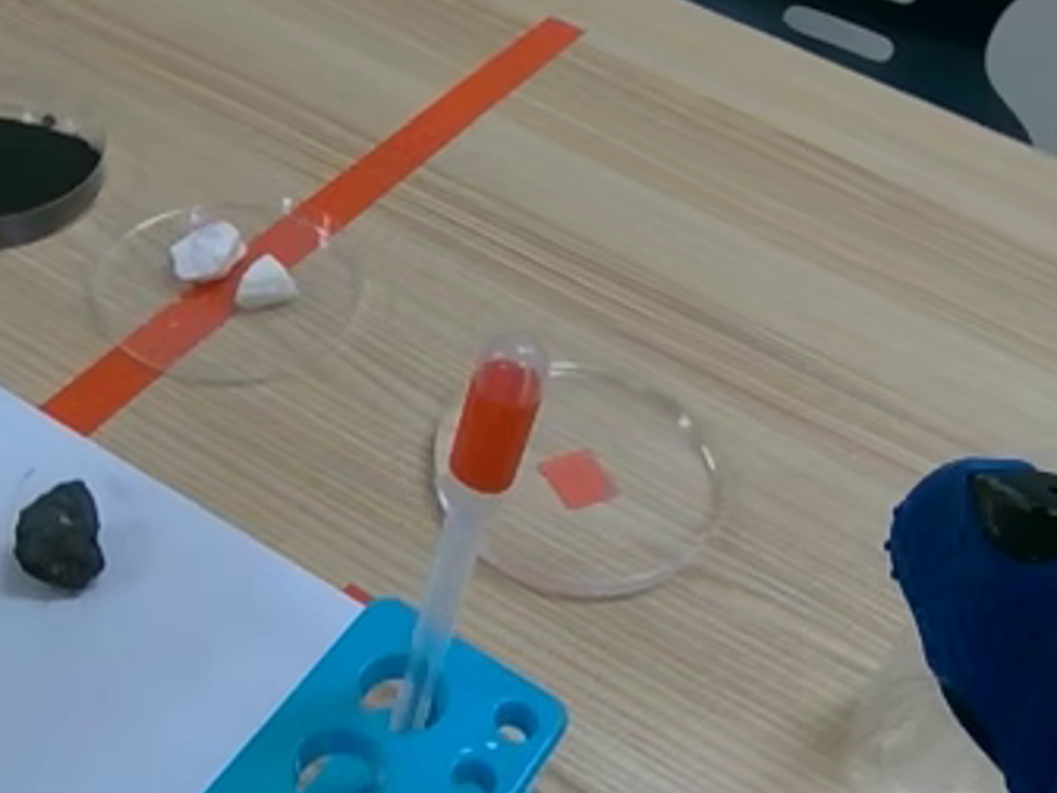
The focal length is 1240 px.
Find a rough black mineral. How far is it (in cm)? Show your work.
Pixel: (55, 545)
Edge pixels: (50, 491), (64, 591)
Size in pixels = sqrt((64 - 50)**2 + (591 - 491)**2) = 101 px
Physical size ~ 2.7 cm
Distance = focal length * physical size / size in pixels = 1240 * 2.7 / 101 = 33.1 cm
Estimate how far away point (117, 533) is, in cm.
34.9
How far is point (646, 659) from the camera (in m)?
0.35
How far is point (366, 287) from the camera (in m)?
0.43
